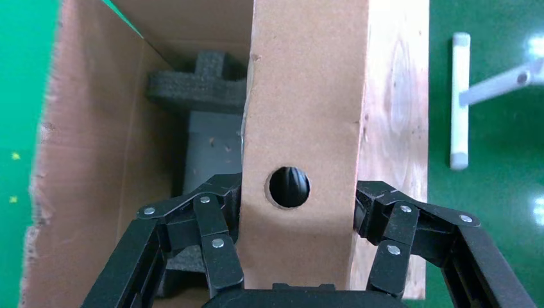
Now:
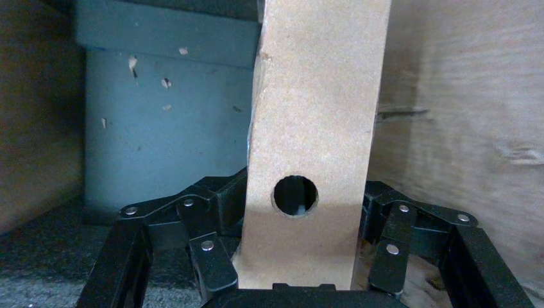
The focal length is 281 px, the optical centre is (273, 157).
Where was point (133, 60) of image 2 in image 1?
[212, 138]
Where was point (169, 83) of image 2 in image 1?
[229, 149]
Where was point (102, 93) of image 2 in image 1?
[195, 155]
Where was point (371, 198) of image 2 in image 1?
on the gripper
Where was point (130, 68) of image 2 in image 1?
[210, 142]
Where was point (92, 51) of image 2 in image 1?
[192, 134]
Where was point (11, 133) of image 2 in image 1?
[153, 176]
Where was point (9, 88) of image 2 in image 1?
[156, 154]
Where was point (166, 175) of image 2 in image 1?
hidden
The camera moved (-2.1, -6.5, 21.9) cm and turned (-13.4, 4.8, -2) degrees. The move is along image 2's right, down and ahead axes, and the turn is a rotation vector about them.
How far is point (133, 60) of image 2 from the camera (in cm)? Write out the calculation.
Match in image 1: (212, 138)
Lens distortion: small
With the camera's turn undone = (212, 138) rotated by (13.4, -4.8, 2) degrees = (185, 66)
Shift in x = 185 - 133 = 52 px
Pixels from centre = 185 - 273 = -88 px
Depth = (focal length * move right - pixels from centre * move ahead) / shift = (281 * (-2.1) - (-88) * 21.9) / 52 = (-590.1 - (-1927.2)) / 52 = 1337.1 / 52 = 25.7 cm
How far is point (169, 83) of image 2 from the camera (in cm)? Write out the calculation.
Match in image 1: (229, 149)
Lens distortion: small
With the camera's turn undone = (229, 149) rotated by (13.4, -4.8, 2) degrees = (204, 79)
Shift in x = 204 - 169 = 35 px
Pixels from centre = 204 - 273 = -69 px
Depth = (focal length * move right - pixels from centre * move ahead) / shift = (281 * (-2.1) - (-69) * 21.9) / 35 = (-590.1 - (-1511.1)) / 35 = 921 / 35 = 26.3 cm
